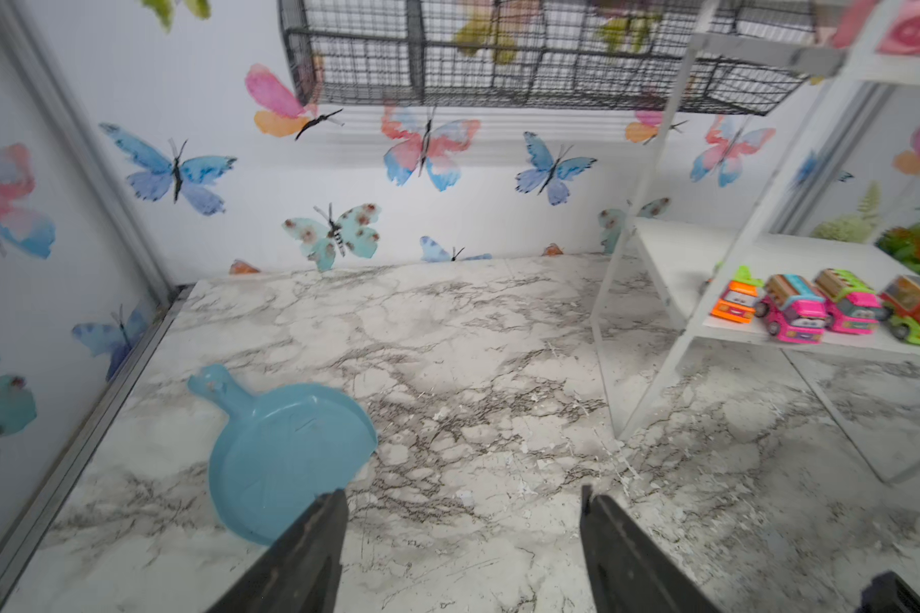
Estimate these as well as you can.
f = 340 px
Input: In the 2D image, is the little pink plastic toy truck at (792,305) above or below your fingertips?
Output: above
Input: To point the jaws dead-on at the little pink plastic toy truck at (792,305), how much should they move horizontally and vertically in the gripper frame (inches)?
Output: 10.0 to the right; 1.0 down
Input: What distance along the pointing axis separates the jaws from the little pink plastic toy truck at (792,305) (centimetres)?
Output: 17.5
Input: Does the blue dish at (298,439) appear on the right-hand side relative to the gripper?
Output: no
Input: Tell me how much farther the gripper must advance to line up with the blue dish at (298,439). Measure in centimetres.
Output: 19.9
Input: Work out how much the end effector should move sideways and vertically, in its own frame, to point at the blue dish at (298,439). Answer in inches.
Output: 6.6 to the left; 7.2 down
